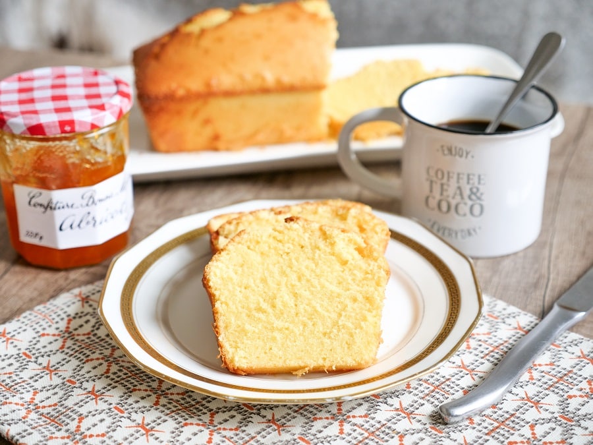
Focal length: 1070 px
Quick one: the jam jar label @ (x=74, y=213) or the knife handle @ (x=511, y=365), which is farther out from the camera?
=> Between the knife handle @ (x=511, y=365) and the jam jar label @ (x=74, y=213), the one lying at greater depth is the jam jar label.
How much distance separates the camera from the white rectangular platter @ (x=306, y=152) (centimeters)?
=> The range from the camera to the white rectangular platter @ (x=306, y=152) is 71.1 cm.
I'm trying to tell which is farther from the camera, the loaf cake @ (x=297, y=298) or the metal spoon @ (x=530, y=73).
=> Between the loaf cake @ (x=297, y=298) and the metal spoon @ (x=530, y=73), the greater distance from the camera belongs to the metal spoon.
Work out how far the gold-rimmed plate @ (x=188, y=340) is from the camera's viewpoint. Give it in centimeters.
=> The z-distance from the camera to the gold-rimmed plate @ (x=188, y=340) is 53.3 cm.
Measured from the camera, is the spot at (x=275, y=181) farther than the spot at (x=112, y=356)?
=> yes
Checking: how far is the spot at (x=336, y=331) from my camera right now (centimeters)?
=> The spot at (x=336, y=331) has a depth from the camera of 50.2 cm.
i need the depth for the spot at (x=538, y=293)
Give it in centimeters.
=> The estimated depth of the spot at (x=538, y=293) from the camera is 58.5 cm.
